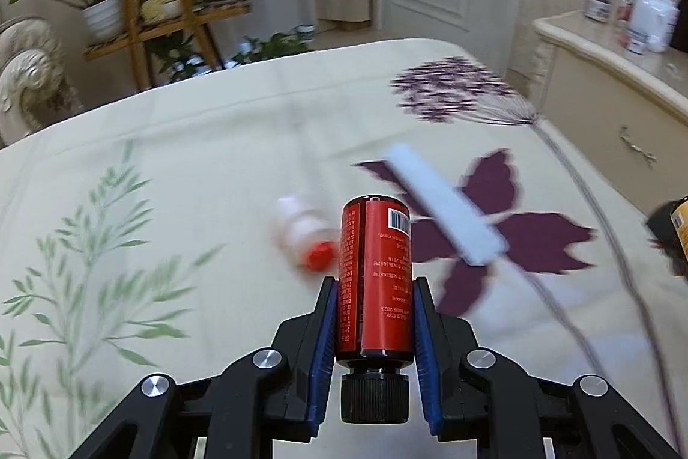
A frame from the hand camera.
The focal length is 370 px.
Prompt: Splitting the picture with one vertical line so the small white bottle near column 304, row 234 and the flat white strip land on different sides, which side gets the small white bottle near column 304, row 234: right or left?
A. right B. left
Response: B

Prompt: If the photo were cut vertically halfway between the flat white strip and the small white bottle near column 304, row 234, would the small white bottle near column 304, row 234 be on the right or left piece?
A. left B. right
Response: A

